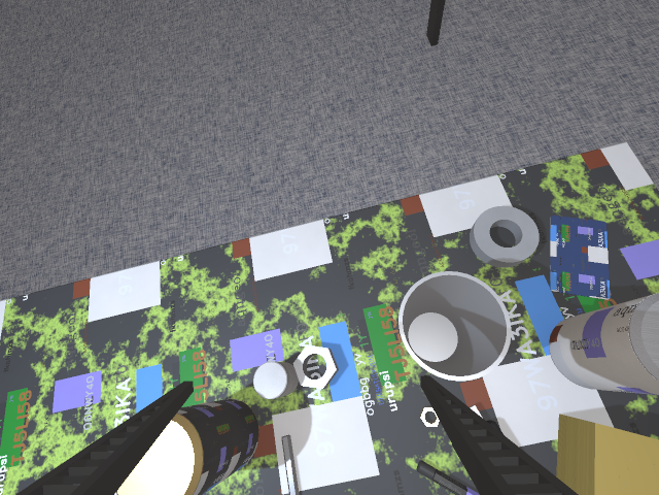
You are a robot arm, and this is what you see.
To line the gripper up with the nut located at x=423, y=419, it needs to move 0.099m to the right.
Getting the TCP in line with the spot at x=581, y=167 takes 0.299m to the right and 0.135m up.
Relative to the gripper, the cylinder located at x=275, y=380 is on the left.
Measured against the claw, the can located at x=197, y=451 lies left.
